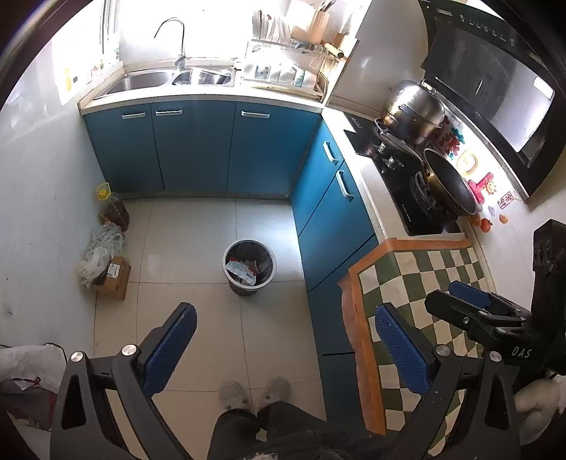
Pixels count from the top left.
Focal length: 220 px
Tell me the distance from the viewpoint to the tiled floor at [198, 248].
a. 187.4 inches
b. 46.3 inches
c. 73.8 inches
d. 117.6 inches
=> b. 46.3 inches
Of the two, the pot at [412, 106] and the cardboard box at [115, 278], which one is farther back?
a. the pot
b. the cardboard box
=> b. the cardboard box
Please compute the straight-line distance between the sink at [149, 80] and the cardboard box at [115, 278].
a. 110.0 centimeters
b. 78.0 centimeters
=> a. 110.0 centimeters
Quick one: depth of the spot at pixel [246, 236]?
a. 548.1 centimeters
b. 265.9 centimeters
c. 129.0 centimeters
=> c. 129.0 centimeters
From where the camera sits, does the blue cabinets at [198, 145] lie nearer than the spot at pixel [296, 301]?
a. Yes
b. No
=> a. Yes
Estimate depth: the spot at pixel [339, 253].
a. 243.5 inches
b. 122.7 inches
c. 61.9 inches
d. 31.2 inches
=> d. 31.2 inches
